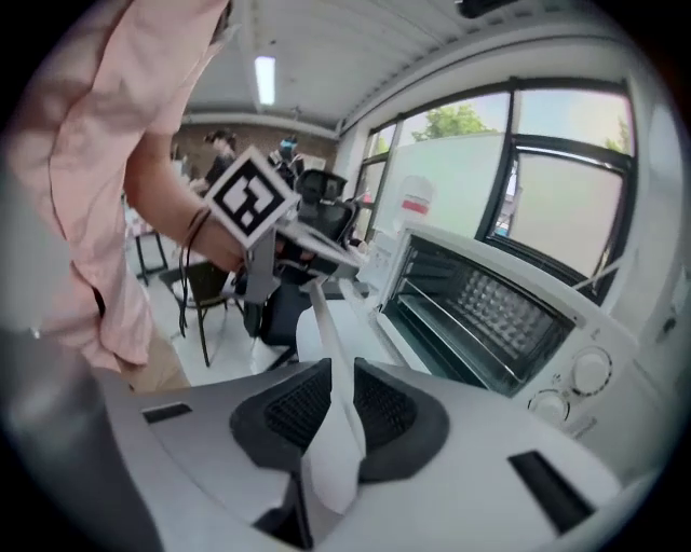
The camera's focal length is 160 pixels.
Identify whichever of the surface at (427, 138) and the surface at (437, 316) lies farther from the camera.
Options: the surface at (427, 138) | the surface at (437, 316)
the surface at (427, 138)
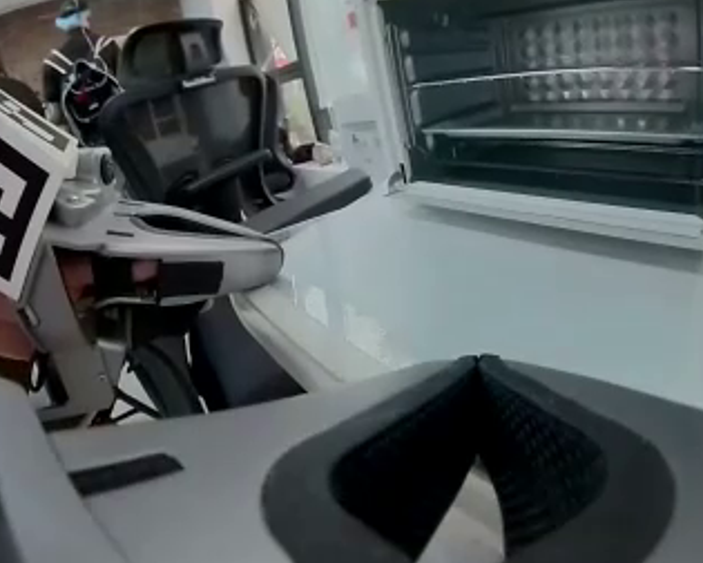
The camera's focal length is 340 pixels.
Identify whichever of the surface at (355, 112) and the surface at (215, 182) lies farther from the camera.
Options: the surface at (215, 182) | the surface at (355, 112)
the surface at (355, 112)
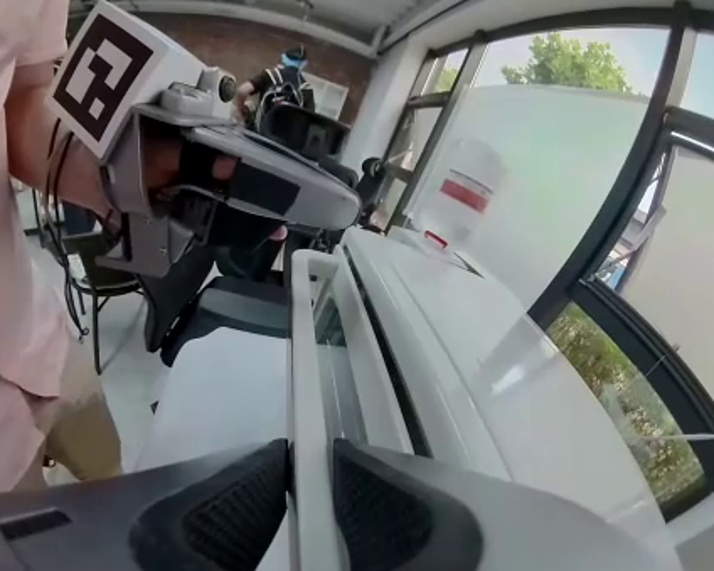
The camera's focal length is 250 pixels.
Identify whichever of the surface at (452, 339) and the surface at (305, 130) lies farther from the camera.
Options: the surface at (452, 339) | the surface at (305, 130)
the surface at (305, 130)
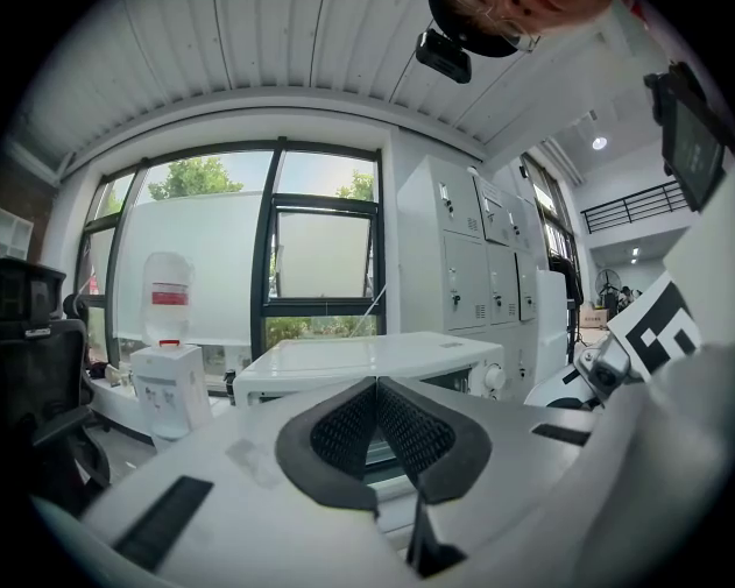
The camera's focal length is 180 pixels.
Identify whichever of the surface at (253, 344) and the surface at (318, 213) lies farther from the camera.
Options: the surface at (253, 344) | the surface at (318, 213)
the surface at (318, 213)
